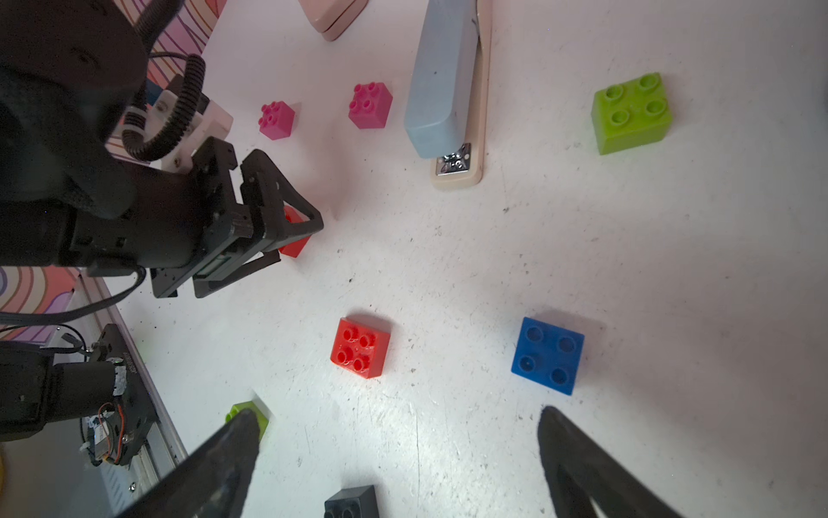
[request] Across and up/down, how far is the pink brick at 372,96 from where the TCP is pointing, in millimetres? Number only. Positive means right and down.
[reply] -30, -94
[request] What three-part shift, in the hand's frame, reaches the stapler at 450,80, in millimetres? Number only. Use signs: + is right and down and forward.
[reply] 29, -100, 147
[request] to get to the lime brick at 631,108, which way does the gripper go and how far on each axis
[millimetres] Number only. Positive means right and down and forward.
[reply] 135, -85, 130
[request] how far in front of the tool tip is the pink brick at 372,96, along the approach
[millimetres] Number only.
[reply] 248
